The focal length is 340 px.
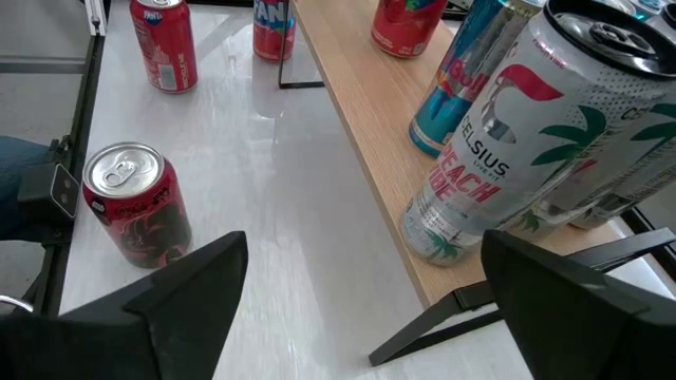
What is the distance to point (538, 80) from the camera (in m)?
0.129

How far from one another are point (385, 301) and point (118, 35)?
0.553 m

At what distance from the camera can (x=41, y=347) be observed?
0.124 feet

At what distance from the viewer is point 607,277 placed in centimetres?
7.3

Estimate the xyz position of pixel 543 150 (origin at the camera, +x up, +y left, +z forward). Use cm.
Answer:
(1.5, -8.5, 14.1)

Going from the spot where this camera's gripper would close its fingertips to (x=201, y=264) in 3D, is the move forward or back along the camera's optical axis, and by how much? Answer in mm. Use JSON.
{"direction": "back", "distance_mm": 33}

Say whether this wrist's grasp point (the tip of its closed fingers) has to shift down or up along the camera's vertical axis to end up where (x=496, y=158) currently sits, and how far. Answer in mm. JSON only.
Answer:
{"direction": "up", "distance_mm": 31}

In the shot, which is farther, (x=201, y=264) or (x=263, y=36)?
(x=263, y=36)

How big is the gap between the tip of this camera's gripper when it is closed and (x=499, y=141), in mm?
83

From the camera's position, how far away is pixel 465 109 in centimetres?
25.2

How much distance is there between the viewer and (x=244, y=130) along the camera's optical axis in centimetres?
46.8

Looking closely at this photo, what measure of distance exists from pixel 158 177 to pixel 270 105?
0.276 m

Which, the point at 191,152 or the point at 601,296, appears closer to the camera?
the point at 601,296

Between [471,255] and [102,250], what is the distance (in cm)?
34.1

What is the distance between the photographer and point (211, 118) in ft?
1.538

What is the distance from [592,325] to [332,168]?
1.310 ft

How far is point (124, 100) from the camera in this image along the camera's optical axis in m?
0.455

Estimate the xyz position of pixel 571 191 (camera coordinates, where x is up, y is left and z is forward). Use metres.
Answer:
(-0.003, -0.145, 0.210)

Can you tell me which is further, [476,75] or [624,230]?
[624,230]

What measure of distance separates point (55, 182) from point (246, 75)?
301mm

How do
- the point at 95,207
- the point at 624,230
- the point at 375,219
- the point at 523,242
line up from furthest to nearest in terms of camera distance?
the point at 624,230 → the point at 375,219 → the point at 95,207 → the point at 523,242

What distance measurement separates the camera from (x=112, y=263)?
333 millimetres

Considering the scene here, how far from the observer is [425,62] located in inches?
15.24

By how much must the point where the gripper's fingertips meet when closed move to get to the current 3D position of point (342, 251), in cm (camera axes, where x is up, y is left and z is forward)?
(-5.5, 0.4, 28.3)

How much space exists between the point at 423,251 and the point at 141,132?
1.263 ft

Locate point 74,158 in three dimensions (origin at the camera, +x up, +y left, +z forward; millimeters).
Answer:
(33, 303, 392)

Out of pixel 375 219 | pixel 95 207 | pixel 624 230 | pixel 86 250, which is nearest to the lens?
pixel 95 207
